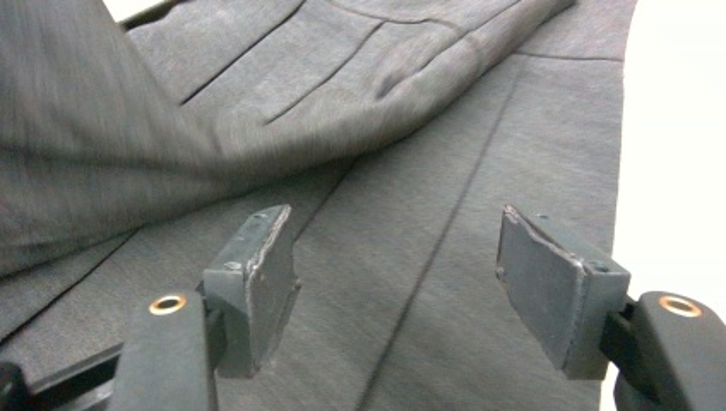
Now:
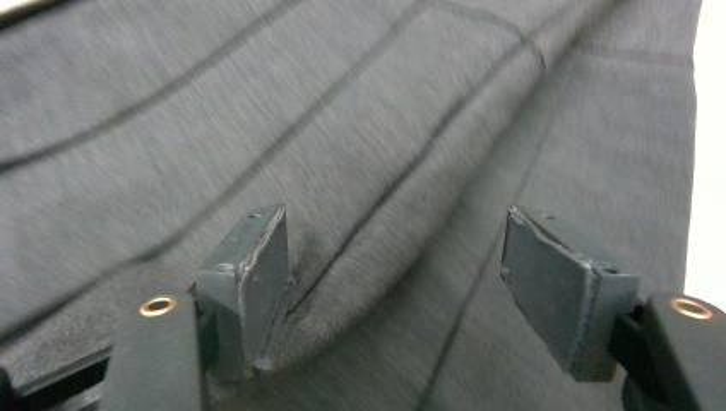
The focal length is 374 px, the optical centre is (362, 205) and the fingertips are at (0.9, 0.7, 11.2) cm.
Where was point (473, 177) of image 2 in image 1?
[428, 167]
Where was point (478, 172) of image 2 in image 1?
[433, 163]
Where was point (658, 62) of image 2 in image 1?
[593, 62]
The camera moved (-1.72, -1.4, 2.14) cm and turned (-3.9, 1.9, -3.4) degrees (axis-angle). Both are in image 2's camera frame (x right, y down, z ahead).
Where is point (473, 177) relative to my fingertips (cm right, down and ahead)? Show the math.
Same point in image 1: (428, 167)
Lens distortion: small
Corrected for the turn = (428, 167) rotated by (3.9, -1.9, 3.4) degrees = (419, 145)
Disparity in x = 419 − 473 = -54 px
Pixels from centre = 419 − 362 = 57 px
Depth = (focal length × move right − pixels from centre × move ahead) ÷ disparity = (374 × (-1.72) − 57 × 2.14) ÷ (-54) = (-643.28 − 121.98) ÷ (-54) = -765.26 ÷ (-54) = 14.2 cm
Right of the camera = (x − centre x) × depth ÷ focal length = (473 − 362) × 14.2 ÷ 374 = 4.2 cm
Down from the camera = (y − centre y) × depth ÷ focal length = (177 − 205) × 14.2 ÷ 374 = -1.1 cm
Offset = (right, down, depth) − fingertips = (4.2, -1.1, 14.2) − (0.9, 0.7, 11.2) = (3.3, -1.8, 3.0) cm
Would closing now pinch that exact spot? no
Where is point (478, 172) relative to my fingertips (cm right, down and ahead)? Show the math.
Same point in image 1: (433, 163)
Lens distortion: small
Corrected for the turn = (433, 163) rotated by (3.9, -1.9, 3.4) degrees = (424, 141)
Disparity in x = 424 − 478 = -54 px
Pixels from centre = 424 − 362 = 62 px
Depth = (focal length × move right − pixels from centre × move ahead) ÷ disparity = (374 × (-1.72) − 62 × 2.14) ÷ (-54) = (-643.28 − 132.68) ÷ (-54) = -775.96 ÷ (-54) = 14.4 cm
Right of the camera = (x − centre x) × depth ÷ focal length = (478 − 362) × 14.4 ÷ 374 = 4.5 cm
Down from the camera = (y − centre y) × depth ÷ focal length = (172 − 205) × 14.4 ÷ 374 = -1.3 cm
Offset = (right, down, depth) − fingertips = (4.5, -1.3, 14.4) − (0.9, 0.7, 11.2) = (3.6, -2.0, 3.2) cm
Would closing now pinch that exact spot? no
